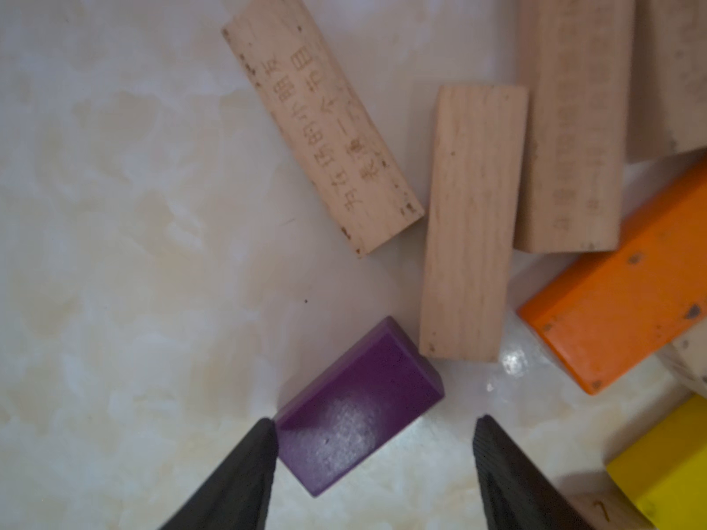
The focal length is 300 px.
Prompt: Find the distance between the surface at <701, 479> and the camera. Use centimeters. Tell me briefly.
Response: In this image, the depth of the surface at <701, 479> is roughly 8.4cm.

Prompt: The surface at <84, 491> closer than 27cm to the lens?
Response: yes

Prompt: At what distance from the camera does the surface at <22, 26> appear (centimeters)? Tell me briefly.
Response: The distance between the lens and the surface at <22, 26> is 11.5cm.

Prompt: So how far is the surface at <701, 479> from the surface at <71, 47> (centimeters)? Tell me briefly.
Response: Taking depth into account, the surface at <701, 479> and the surface at <71, 47> are 24.8cm apart.

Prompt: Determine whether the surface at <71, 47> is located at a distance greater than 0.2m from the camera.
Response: no

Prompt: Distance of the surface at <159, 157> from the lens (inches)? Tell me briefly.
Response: The surface at <159, 157> appears at a camera distance of 4.5in.

